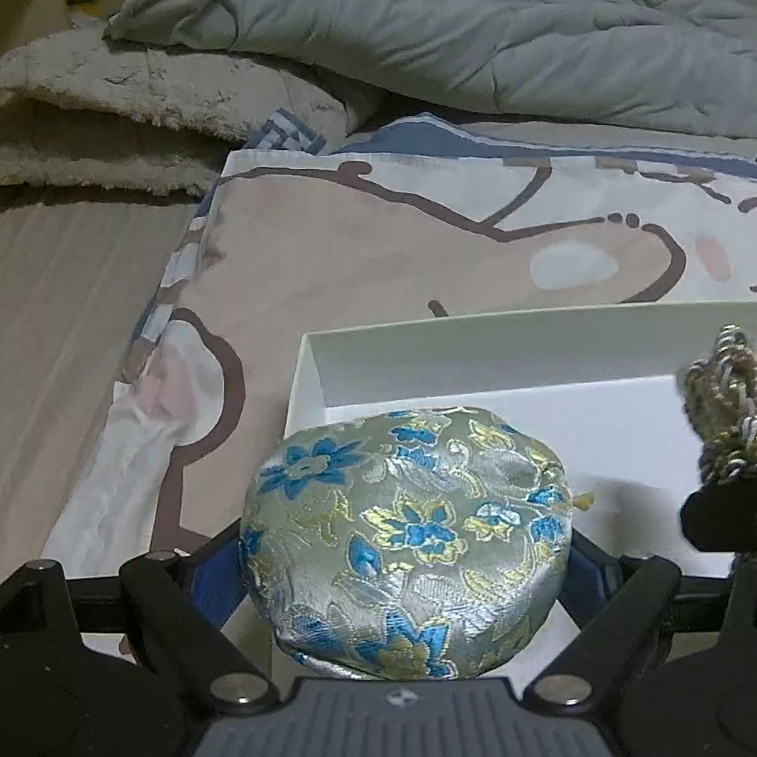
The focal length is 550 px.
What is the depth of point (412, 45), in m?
0.469
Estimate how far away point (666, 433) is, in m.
0.257
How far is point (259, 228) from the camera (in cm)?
35.7
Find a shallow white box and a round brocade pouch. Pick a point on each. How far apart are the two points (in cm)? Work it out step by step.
Shallow white box: at (474, 349), depth: about 26.5 cm
Round brocade pouch: at (407, 544), depth: about 11.1 cm
Gap across the image: about 6.4 cm
Depth gap = 26.5 - 11.1 = 15.4 cm
Total distance = sqrt(gap across the image^2 + depth gap^2) = sqrt(6.4^2 + 15.4^2) = 16.7 cm
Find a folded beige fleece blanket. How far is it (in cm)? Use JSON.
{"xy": [131, 115], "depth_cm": 41.6}
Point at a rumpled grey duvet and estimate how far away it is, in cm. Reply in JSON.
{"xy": [547, 26], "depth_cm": 51.0}
